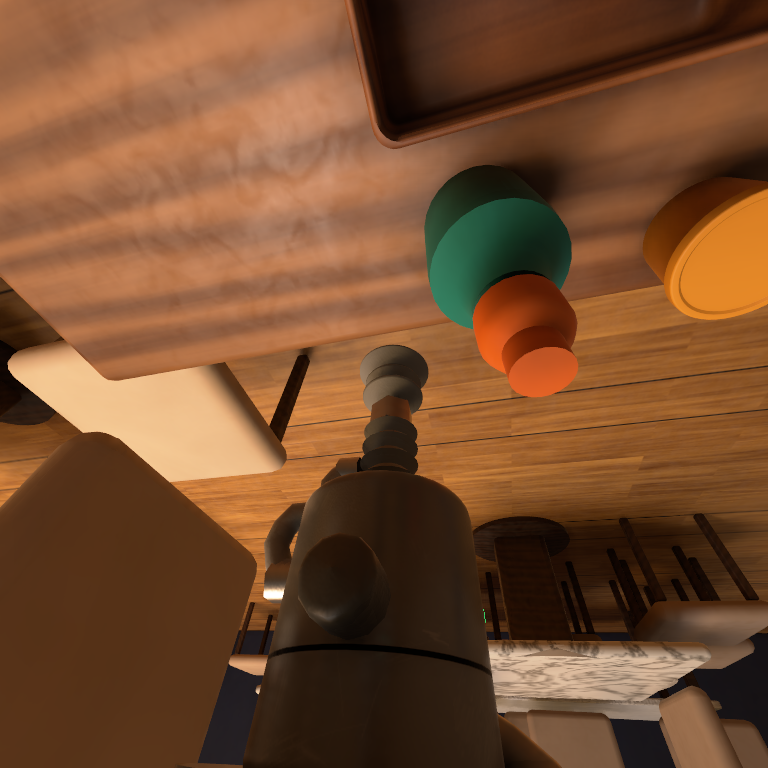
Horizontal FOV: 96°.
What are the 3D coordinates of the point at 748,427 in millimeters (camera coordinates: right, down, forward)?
(1628, 194, 1534)

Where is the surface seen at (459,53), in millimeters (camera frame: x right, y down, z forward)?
(48, -210, 218)

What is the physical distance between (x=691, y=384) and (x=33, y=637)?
194.9 cm

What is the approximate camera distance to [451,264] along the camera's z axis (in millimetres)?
209

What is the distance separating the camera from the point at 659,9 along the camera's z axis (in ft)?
0.66

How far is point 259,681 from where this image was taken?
4092mm

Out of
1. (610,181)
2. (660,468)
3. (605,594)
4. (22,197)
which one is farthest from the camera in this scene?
(605,594)

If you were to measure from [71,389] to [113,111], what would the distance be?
0.84m

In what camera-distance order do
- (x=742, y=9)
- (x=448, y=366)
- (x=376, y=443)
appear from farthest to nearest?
(x=448, y=366)
(x=742, y=9)
(x=376, y=443)

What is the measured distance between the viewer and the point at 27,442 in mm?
1948

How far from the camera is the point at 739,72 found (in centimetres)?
21.9

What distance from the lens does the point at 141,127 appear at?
0.26m

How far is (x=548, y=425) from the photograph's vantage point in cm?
160.2

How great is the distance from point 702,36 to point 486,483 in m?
1.96

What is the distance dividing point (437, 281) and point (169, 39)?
9.32 inches

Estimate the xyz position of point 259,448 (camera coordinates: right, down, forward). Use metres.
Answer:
(-0.348, 0.180, 0.961)

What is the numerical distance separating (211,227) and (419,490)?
32.6cm

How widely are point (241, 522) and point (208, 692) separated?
79.49 inches

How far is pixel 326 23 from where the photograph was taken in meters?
0.22

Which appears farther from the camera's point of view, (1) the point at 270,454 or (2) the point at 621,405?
(2) the point at 621,405

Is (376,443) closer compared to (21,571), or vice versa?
(376,443)

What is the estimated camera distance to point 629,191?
267 millimetres

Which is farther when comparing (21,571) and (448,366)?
(448,366)
